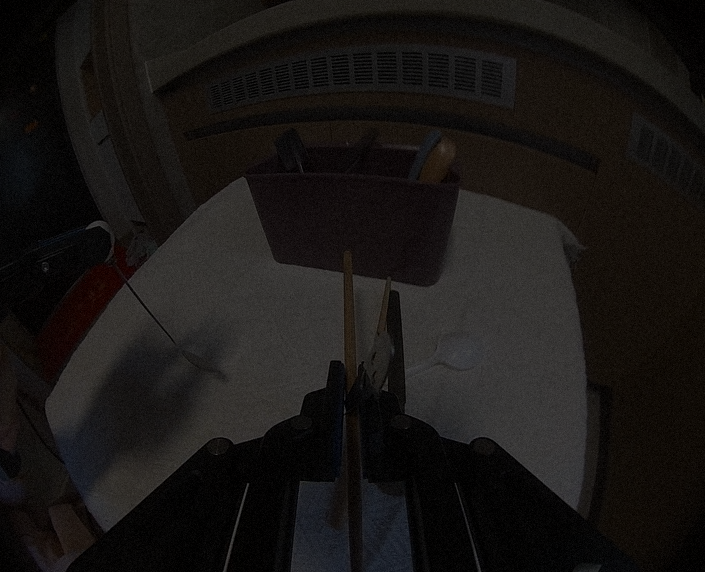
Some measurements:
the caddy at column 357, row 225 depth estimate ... 0.217 meters
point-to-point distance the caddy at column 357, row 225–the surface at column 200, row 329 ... 0.177 meters
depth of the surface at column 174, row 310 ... 0.252 meters
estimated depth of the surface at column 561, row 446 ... 0.131 meters
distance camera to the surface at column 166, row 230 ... 0.643 meters
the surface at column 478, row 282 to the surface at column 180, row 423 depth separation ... 0.075 meters
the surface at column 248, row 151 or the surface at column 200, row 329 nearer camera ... The surface at column 200, row 329
